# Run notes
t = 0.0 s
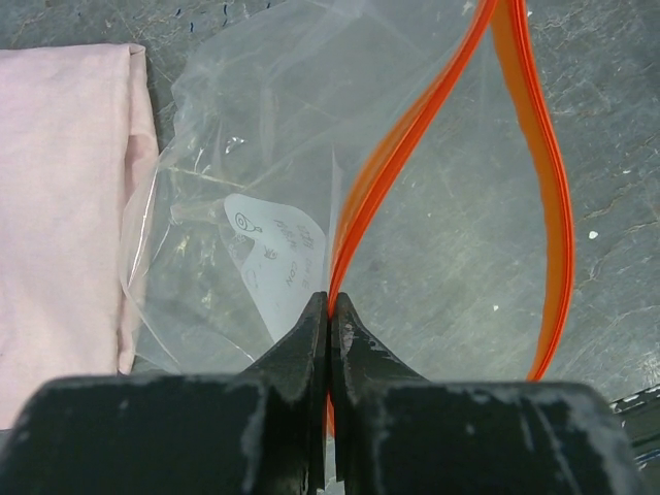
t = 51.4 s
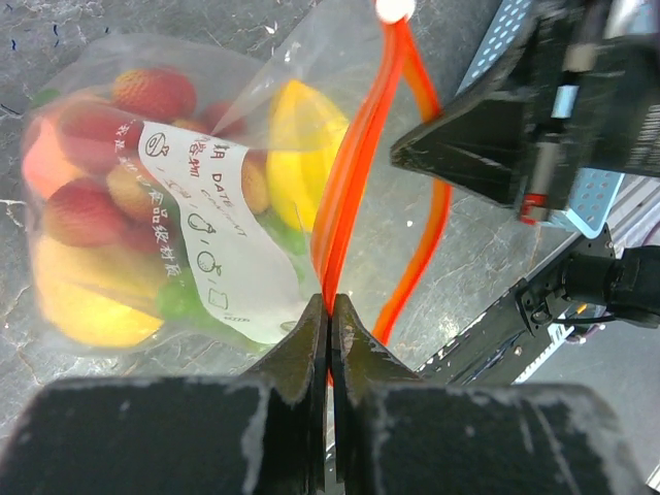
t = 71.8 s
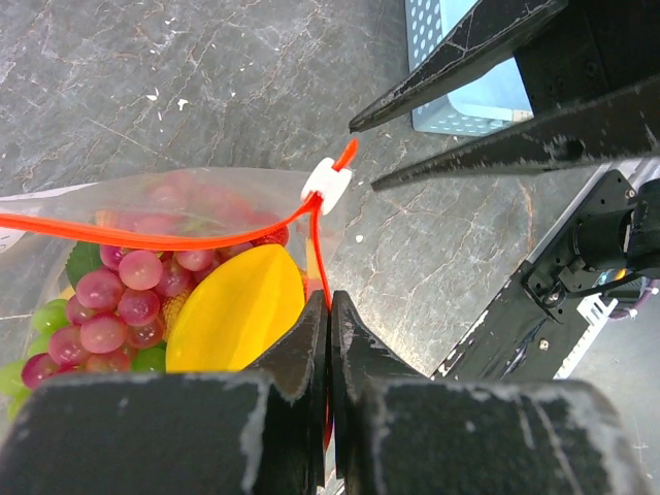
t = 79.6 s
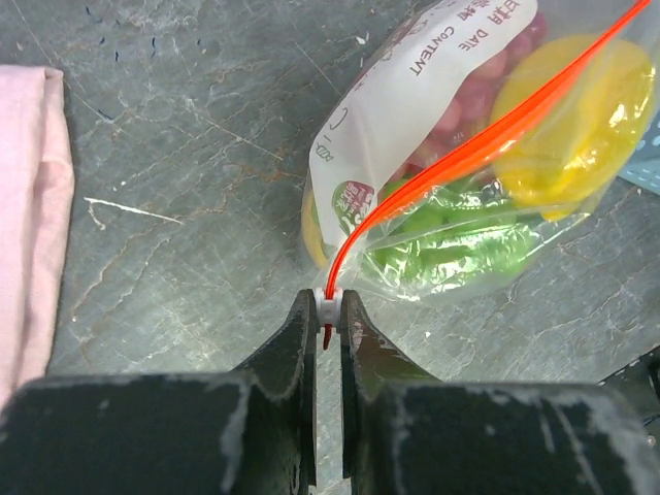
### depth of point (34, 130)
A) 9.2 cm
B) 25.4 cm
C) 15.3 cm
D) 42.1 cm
B)

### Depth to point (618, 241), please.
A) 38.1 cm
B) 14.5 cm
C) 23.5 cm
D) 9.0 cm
A)

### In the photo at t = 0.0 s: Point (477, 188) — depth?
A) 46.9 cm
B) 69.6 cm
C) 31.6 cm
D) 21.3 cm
C)

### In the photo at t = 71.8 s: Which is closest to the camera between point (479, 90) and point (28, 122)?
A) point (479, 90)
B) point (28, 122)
B)

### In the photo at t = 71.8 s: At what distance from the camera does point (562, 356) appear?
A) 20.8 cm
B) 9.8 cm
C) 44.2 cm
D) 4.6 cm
C)

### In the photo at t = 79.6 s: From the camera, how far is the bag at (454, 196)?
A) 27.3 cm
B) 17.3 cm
B)

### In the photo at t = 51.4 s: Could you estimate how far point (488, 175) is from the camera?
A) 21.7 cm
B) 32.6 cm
A)

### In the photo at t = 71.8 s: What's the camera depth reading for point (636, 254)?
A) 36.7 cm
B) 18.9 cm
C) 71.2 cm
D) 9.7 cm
A)

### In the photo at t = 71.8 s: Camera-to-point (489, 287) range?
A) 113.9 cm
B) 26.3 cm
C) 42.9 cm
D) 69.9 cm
C)

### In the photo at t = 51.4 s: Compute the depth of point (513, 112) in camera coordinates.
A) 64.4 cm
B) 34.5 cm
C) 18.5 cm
C)

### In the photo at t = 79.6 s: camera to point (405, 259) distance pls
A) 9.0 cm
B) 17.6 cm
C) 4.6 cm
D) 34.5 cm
B)

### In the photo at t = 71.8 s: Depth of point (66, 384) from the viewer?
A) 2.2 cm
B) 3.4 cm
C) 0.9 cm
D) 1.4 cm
B)

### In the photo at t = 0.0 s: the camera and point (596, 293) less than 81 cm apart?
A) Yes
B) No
A)

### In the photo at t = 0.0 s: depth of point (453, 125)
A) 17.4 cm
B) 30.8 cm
B)

